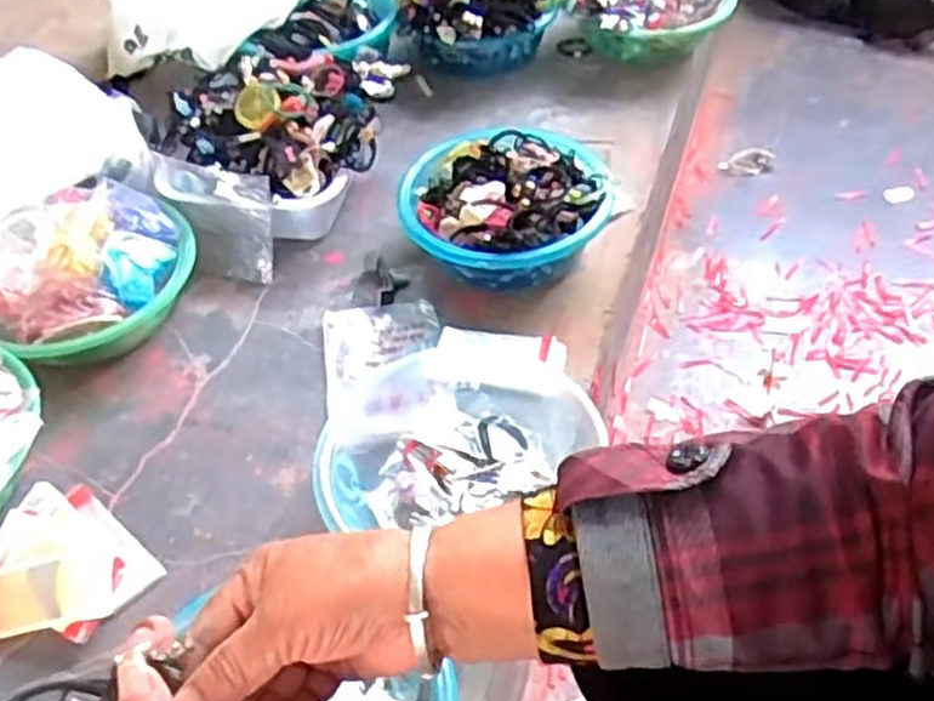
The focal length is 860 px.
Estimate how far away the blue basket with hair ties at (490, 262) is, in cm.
92.9
